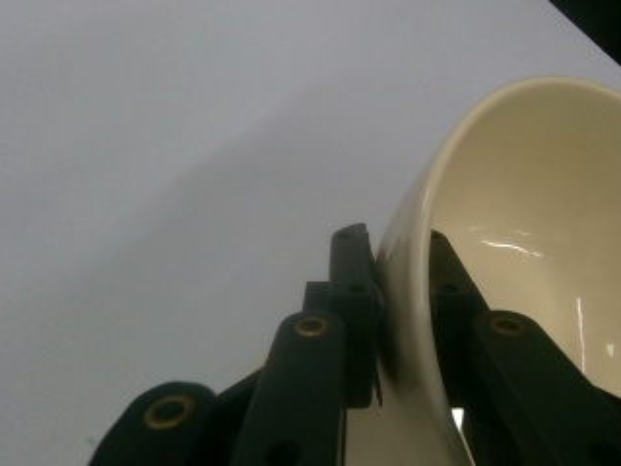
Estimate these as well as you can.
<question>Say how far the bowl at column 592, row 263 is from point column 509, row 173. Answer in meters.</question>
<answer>0.041 meters</answer>
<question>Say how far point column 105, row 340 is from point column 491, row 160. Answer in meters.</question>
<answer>0.122 meters</answer>
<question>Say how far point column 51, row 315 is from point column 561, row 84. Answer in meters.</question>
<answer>0.146 meters</answer>
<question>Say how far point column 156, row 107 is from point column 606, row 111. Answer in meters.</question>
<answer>0.144 meters</answer>
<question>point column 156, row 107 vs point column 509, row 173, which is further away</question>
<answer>point column 156, row 107</answer>
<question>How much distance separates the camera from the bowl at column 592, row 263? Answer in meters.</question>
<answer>0.128 meters</answer>
